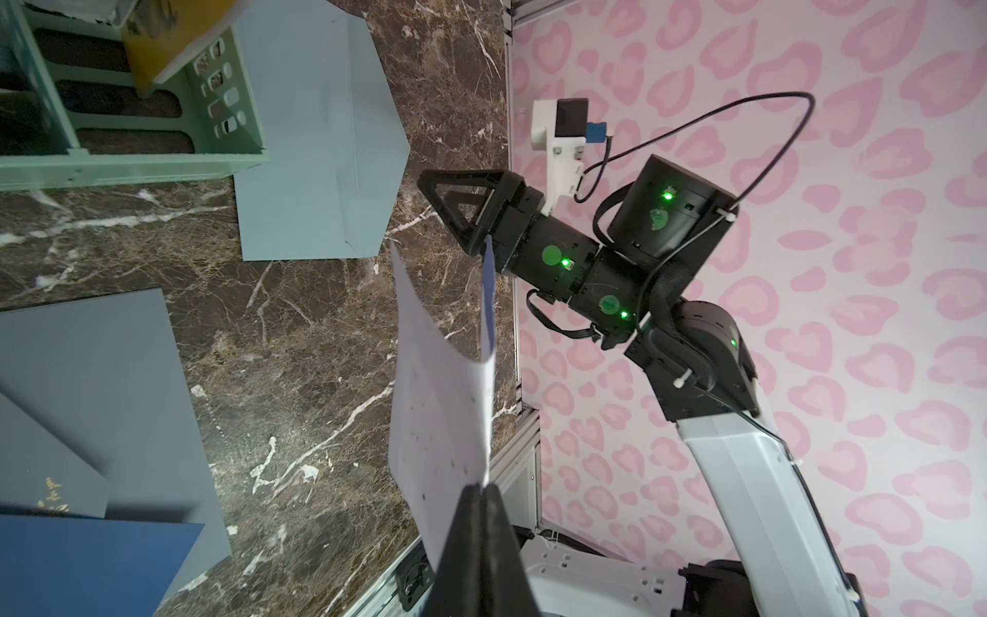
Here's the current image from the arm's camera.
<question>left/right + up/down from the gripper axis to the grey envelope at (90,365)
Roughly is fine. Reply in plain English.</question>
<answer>It's 252 mm to the left and 43 mm down in the gripper's frame.</answer>
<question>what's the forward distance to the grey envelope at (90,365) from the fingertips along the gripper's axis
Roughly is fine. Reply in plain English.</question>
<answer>Looks like 120 mm.</answer>
